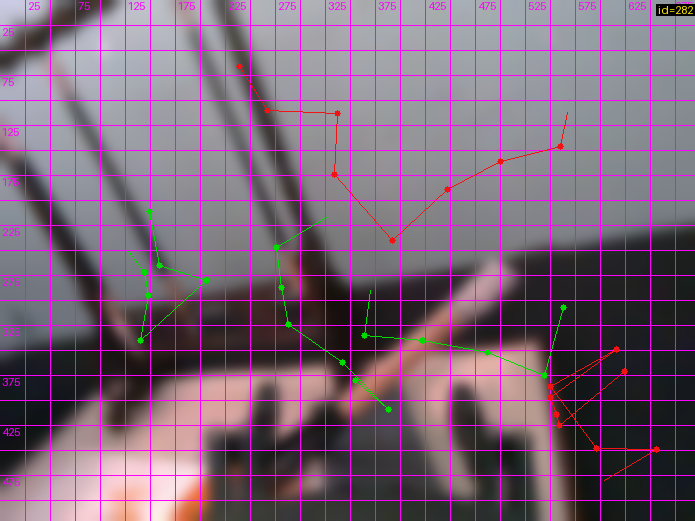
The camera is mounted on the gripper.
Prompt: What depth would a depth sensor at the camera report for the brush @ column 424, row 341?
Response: About 20.8 centimetres from the camera.

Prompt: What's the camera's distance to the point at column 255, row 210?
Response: 53.9 centimetres, roughly.

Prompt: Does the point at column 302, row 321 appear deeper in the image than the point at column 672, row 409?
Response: yep

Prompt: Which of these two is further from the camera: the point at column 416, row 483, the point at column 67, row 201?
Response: The point at column 67, row 201.

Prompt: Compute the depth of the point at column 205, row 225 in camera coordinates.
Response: The point at column 205, row 225 sits about 57.1 centimetres away.

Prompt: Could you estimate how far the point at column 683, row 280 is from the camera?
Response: I'd say 34.3 centimetres.

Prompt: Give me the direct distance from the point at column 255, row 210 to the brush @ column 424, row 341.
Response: Somewhere around 37.8 centimetres.

